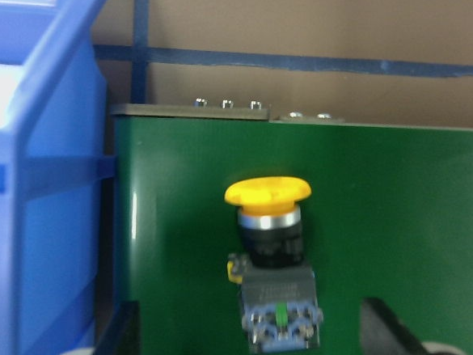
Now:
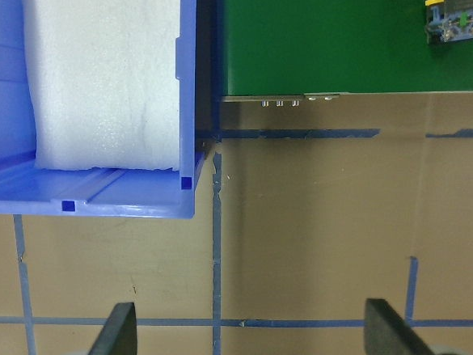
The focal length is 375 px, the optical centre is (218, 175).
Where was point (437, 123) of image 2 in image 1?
out of view
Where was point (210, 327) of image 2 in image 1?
out of view
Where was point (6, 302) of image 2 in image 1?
out of view
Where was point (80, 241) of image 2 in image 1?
out of view
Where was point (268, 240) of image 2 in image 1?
out of view
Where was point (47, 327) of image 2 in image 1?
out of view
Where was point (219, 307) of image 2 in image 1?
out of view
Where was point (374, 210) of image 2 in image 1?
out of view
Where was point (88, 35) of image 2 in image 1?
out of view
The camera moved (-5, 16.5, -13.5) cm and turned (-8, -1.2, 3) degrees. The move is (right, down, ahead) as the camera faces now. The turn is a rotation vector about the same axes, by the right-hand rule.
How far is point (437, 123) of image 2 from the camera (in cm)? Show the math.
Same point in image 1: out of view, so can't triangulate
Depth by eye ~ 42.1 cm
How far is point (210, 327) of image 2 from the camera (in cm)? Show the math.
Same point in image 1: out of view, so can't triangulate
Depth by eye ~ 47.7 cm
